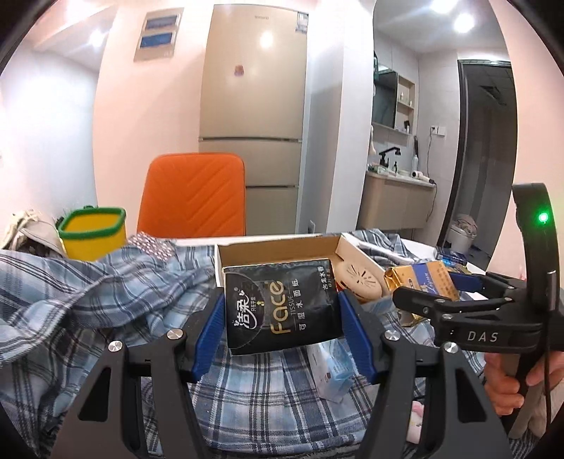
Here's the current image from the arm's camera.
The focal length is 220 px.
Q1. Which of the spot at pixel column 236, row 313 or the spot at pixel column 274, row 355 is the shorter distance from the camera?
A1. The spot at pixel column 236, row 313.

Q2. Could you work out the distance between the spot at pixel column 274, row 355 and the spot at pixel column 285, row 288?
A2. 13.8 cm.

Q3. Along the viewing direction, how far away is the spot at pixel column 400, row 213?
A3. 150.2 cm.

Q4. How far are the spot at pixel column 236, row 313 and the spot at pixel column 265, row 87 from each other?
A4. 107.4 cm.

Q5. Tell me how far into the scene the spot at pixel column 213, row 368 sits, measured from the camera.
A5. 18.5 cm.

